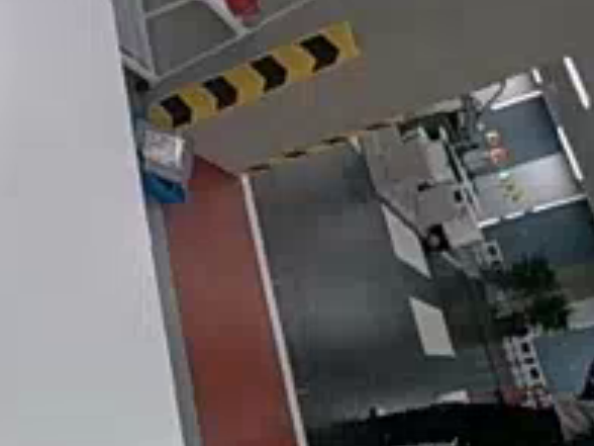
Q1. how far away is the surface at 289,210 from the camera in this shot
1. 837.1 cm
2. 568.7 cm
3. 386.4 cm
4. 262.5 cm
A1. 3

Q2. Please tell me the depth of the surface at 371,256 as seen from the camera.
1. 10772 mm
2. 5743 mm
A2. 2

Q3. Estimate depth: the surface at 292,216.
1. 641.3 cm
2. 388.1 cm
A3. 2

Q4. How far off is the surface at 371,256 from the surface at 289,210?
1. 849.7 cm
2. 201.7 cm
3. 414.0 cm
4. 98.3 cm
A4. 2

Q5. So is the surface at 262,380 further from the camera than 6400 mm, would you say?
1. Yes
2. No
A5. 2

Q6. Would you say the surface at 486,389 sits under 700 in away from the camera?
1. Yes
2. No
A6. 1

